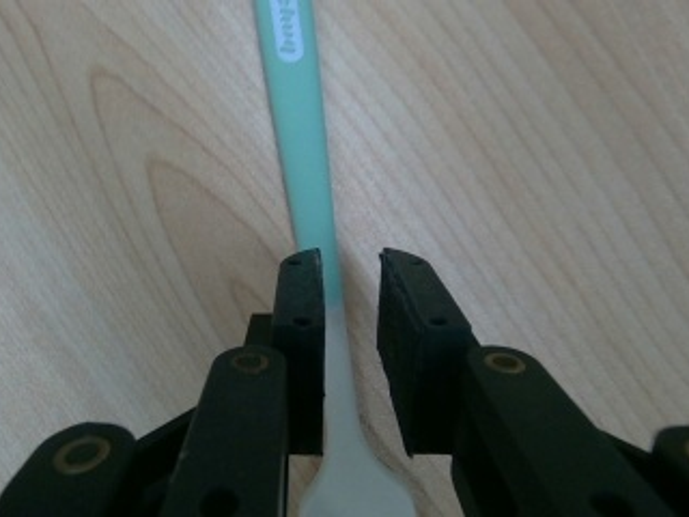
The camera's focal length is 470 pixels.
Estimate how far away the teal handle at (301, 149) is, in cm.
12.3
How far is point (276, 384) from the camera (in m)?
0.065
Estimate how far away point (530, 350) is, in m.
0.133
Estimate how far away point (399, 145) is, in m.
0.131
